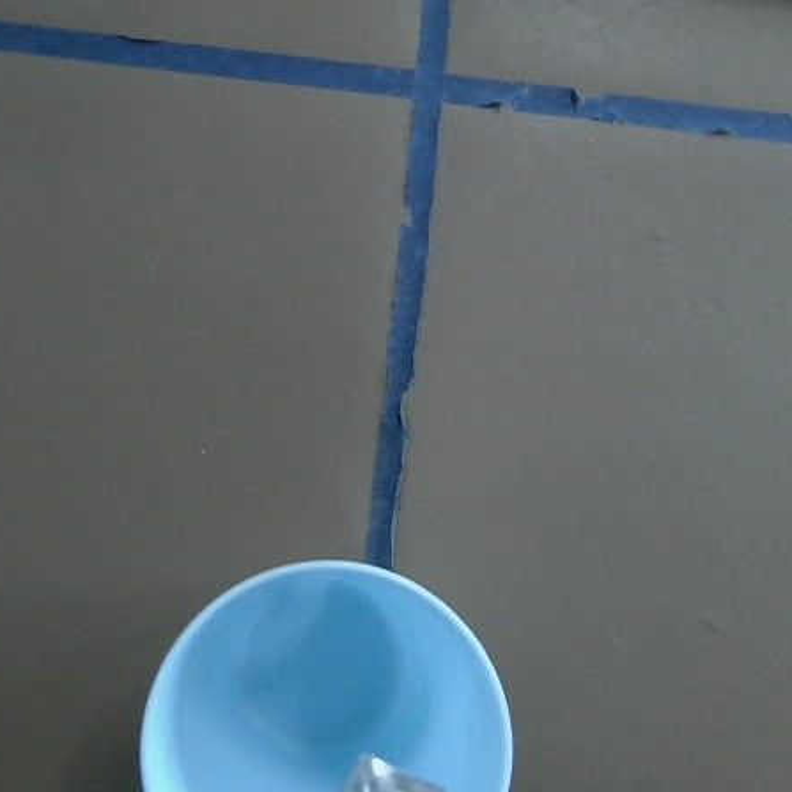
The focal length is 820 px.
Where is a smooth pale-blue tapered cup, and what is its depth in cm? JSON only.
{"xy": [282, 709], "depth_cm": 24.7}
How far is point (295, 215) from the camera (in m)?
0.262
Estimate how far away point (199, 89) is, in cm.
26.4
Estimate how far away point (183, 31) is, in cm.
26.5
